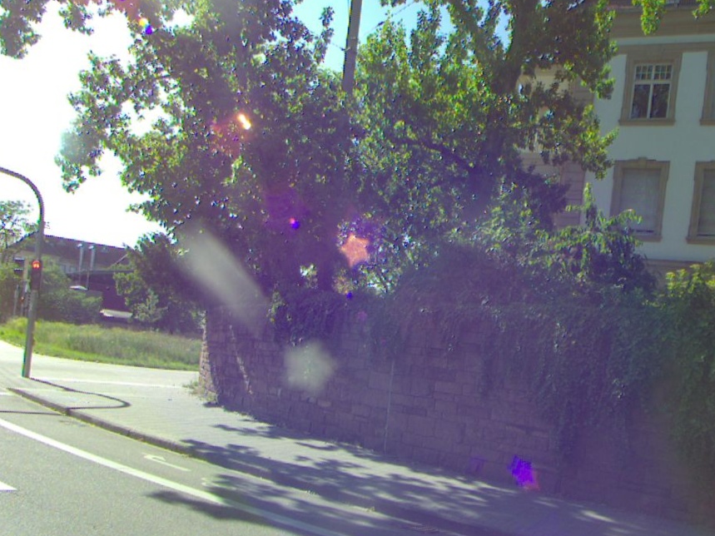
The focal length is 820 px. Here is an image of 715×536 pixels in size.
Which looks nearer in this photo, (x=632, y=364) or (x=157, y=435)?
(x=632, y=364)

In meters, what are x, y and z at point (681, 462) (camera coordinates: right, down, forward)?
(4.05, 2.32, 9.87)

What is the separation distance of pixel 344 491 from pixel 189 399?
12162 millimetres

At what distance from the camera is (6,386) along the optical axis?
2018 centimetres

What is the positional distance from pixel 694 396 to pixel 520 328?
273 centimetres

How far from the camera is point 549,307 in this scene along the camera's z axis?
11810 mm

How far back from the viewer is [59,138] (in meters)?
17.8

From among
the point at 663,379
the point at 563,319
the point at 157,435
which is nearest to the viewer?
the point at 663,379

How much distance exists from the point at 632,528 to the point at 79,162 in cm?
1331

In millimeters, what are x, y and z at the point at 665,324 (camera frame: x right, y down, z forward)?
(3915, 683, 10238)

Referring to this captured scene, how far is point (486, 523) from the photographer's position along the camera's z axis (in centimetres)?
875

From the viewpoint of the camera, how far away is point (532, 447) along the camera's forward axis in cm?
1134

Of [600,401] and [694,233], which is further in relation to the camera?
[694,233]

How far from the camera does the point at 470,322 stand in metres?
12.4

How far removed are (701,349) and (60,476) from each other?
7.57 meters

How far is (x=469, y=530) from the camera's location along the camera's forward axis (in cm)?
855

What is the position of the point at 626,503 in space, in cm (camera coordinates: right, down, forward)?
(350, 295, 1025)

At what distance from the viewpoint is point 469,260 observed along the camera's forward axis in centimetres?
1349

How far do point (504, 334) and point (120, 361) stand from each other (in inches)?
1002

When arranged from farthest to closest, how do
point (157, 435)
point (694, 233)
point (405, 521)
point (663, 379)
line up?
point (694, 233) > point (157, 435) > point (663, 379) > point (405, 521)

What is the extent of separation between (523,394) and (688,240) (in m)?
21.6

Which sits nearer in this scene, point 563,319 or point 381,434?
point 563,319

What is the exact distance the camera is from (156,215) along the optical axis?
2102 centimetres
